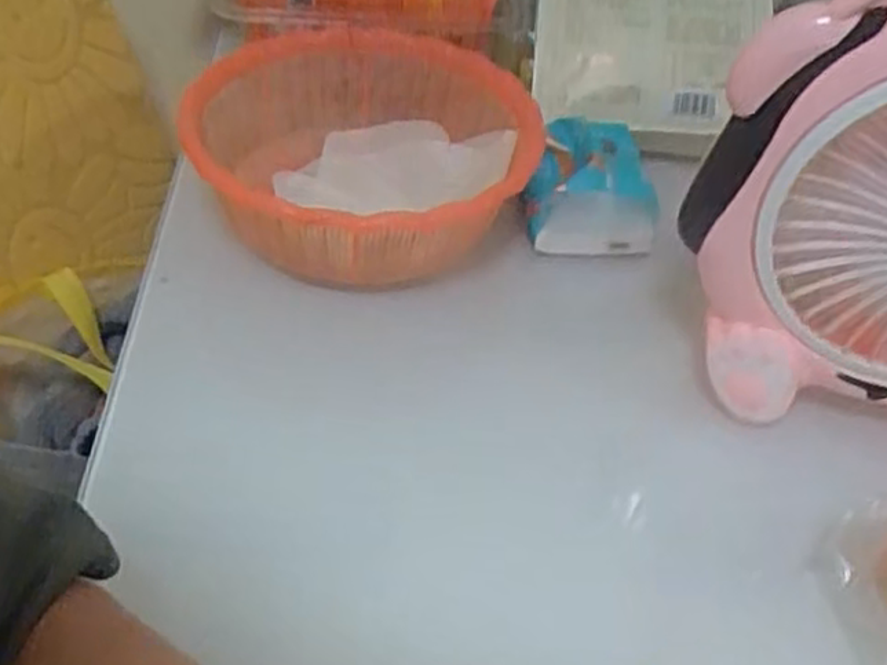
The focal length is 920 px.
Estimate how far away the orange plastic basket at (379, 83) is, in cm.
66.5
